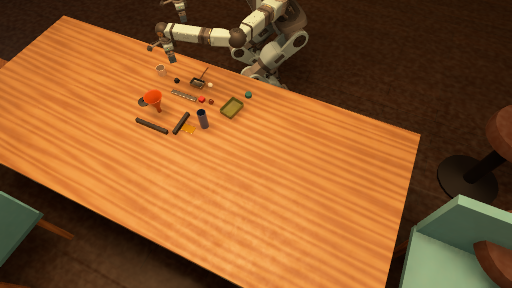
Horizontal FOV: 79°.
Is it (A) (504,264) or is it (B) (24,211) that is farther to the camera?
(B) (24,211)

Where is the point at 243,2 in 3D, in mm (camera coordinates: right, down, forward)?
(-147, -1665, 3657)

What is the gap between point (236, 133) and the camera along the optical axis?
1.819m

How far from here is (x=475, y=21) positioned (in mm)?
3387

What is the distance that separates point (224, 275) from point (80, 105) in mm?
1386

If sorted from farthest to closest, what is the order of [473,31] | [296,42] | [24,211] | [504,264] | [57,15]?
1. [57,15]
2. [473,31]
3. [296,42]
4. [24,211]
5. [504,264]

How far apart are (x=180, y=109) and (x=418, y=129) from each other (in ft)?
6.650

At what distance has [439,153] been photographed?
2.564 metres

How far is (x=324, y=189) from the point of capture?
1.626 meters

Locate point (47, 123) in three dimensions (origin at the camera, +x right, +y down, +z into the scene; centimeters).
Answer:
(-126.8, -12.5, 189.0)

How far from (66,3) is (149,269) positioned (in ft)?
11.068

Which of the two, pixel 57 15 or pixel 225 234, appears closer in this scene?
pixel 225 234

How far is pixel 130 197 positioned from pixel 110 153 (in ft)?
1.039

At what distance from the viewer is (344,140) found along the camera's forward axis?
5.829 ft

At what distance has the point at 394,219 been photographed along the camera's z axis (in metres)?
1.536

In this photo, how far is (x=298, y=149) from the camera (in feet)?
5.753

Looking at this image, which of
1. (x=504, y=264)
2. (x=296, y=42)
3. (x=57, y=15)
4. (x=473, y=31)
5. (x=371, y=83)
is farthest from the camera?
(x=57, y=15)

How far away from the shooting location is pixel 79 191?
1654 millimetres

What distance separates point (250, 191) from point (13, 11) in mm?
3942

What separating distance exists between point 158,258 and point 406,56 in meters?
2.940

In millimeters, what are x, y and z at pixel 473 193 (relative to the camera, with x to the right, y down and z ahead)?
(1637, 373, 2338)

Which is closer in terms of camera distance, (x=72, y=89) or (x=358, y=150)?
(x=358, y=150)

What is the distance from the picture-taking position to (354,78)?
3.007 m
